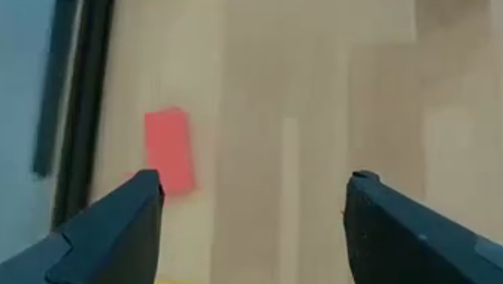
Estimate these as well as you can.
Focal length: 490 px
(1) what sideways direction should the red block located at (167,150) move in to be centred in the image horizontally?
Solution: Right.
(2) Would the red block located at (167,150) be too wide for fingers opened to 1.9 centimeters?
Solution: Yes.
